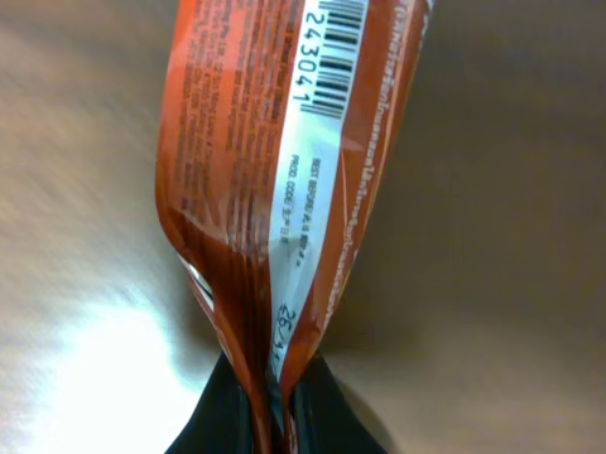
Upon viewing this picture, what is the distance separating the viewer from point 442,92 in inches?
3.84

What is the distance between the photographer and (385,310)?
103 mm

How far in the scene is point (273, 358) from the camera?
7.7cm

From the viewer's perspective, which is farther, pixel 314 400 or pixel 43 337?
pixel 43 337

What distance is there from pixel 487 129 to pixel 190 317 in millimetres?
84

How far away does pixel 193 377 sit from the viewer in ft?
0.327

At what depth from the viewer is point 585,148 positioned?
0.103 meters

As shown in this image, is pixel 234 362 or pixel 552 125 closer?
pixel 234 362

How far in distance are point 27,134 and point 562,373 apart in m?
0.144

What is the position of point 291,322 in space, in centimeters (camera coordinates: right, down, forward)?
(-0.2, 1.8, 7.8)

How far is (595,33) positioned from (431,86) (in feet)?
0.129

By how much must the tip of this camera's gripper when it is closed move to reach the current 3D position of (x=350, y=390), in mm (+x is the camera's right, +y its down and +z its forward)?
(21, 7, 11)

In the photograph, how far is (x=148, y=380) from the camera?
0.324 feet

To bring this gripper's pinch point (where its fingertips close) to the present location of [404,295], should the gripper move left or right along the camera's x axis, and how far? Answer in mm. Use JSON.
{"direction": "right", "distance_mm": 34}

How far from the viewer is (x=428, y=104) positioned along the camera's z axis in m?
0.098

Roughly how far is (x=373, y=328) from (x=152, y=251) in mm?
57

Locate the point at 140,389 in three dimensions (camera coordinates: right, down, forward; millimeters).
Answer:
(-41, 41, 99)

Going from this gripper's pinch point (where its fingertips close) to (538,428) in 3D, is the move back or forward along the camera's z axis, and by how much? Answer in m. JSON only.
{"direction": "forward", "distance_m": 0.018}

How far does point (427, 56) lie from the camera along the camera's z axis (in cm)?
9.6

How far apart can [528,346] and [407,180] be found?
5.3cm

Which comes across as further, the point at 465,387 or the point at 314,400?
the point at 465,387

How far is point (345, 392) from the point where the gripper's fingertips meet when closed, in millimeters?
24

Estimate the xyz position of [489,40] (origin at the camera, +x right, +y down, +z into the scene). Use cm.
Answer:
(4.2, -4.3, 9.7)

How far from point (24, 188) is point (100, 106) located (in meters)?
0.026

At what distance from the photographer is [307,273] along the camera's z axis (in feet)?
0.258
